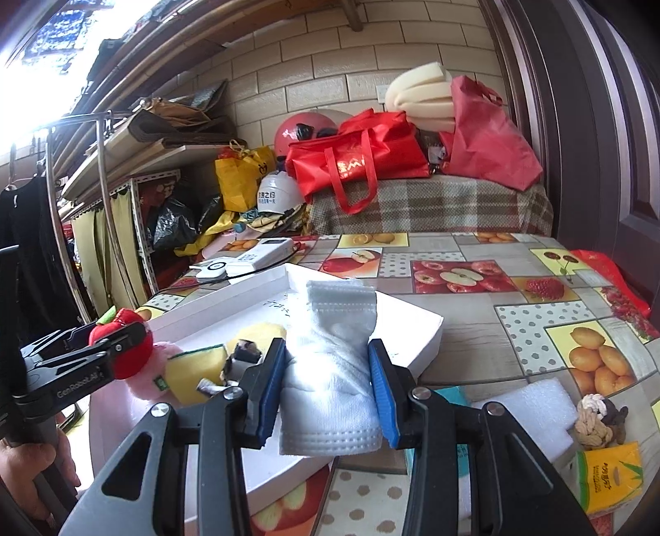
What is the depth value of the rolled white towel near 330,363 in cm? Roughly 9.8cm
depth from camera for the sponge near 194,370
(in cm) Roughly 15.3cm
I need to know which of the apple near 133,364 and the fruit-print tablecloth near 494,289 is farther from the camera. The fruit-print tablecloth
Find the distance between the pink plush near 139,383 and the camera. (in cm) Roughly 16.6cm
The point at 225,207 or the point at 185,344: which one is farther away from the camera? The point at 225,207
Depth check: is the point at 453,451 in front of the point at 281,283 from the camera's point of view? Yes
